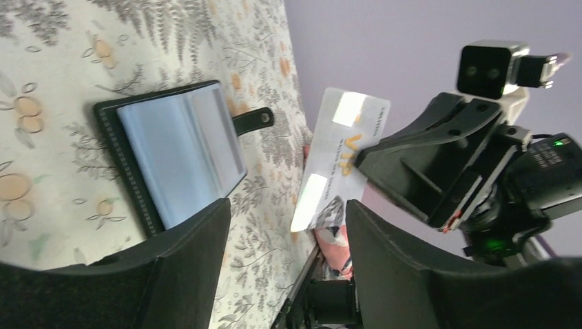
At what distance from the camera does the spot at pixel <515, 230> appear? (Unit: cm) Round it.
About 28 cm

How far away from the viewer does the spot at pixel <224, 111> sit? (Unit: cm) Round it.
About 29 cm

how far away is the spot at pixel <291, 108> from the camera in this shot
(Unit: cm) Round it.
About 57 cm

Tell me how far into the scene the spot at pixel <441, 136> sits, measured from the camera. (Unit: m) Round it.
About 0.20 m

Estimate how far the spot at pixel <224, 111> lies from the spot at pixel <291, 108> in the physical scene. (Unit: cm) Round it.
About 30 cm

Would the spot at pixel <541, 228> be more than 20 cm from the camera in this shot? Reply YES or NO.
YES

